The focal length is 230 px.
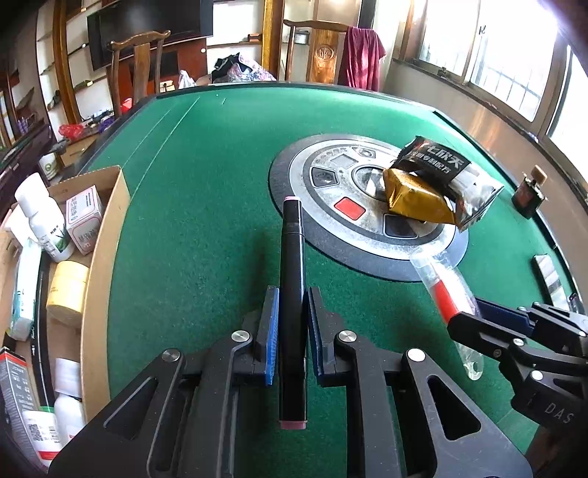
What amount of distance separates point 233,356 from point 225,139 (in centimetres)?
26.7

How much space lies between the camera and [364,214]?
0.194m

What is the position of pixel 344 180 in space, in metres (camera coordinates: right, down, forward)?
(0.055, -0.062, 0.223)

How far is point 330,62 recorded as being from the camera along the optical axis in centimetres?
89.6

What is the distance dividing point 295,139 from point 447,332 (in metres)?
0.270

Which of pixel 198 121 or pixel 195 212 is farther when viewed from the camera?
pixel 198 121

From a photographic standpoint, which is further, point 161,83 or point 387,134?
point 161,83

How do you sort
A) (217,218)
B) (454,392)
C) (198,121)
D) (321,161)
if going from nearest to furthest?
(454,392) < (217,218) < (321,161) < (198,121)

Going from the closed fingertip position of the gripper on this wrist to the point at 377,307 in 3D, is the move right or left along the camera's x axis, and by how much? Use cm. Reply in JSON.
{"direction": "right", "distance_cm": 5.9}

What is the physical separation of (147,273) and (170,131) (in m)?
0.256

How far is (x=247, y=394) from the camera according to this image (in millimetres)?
101

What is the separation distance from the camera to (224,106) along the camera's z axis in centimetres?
35.6

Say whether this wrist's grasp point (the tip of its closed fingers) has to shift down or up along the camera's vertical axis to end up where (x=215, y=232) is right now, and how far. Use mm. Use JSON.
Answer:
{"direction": "up", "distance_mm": 41}

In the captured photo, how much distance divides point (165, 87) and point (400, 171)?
2.308m

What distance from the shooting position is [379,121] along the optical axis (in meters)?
0.363

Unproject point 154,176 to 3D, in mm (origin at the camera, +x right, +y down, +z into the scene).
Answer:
(-152, -71, 212)

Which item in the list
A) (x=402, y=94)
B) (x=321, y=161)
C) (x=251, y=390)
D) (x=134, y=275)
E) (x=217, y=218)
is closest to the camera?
(x=251, y=390)

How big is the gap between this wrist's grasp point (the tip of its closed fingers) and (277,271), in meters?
0.027

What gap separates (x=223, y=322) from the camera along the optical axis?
0.416 feet

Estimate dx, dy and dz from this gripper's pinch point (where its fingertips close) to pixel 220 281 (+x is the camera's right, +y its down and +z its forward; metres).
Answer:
(-0.047, -0.008, 0.013)

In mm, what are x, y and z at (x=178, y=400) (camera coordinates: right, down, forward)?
(-35, 50, 51)

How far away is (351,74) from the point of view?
0.905 metres

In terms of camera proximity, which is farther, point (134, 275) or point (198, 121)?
point (198, 121)

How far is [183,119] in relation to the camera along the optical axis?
317 mm

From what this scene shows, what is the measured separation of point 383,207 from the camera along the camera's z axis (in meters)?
0.203

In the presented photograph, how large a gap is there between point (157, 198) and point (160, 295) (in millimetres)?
106

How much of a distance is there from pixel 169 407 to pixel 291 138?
0.295 metres
